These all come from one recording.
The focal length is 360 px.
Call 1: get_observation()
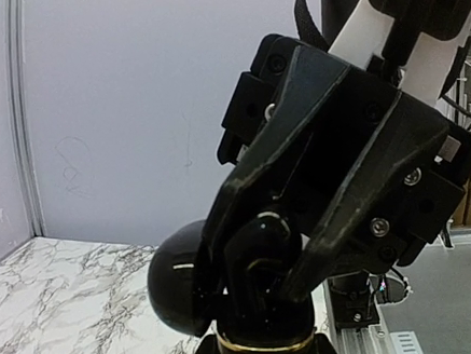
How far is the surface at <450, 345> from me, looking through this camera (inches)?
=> 16.4
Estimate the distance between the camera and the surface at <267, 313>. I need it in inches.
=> 2.9
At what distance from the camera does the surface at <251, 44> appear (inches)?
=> 27.8
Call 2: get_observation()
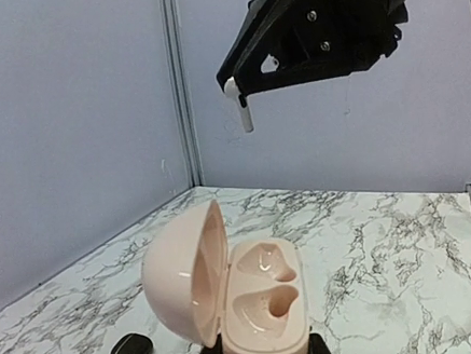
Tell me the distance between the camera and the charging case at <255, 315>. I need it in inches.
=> 3.3
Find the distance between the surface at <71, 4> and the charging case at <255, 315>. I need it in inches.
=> 31.2
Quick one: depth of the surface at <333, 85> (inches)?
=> 31.1
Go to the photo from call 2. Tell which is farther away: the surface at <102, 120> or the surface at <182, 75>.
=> surface at <182, 75>
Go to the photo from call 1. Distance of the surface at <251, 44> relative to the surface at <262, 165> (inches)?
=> 26.9
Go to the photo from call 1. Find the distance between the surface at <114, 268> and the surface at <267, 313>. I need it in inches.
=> 27.3
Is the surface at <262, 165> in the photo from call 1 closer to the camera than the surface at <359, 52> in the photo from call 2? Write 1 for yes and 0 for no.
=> 1
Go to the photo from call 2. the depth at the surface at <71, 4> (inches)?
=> 26.3
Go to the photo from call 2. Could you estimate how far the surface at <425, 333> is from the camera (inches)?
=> 14.0
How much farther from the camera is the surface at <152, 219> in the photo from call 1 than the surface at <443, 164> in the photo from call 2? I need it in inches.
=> 4.9
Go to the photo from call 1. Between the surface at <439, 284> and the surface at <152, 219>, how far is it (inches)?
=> 24.9
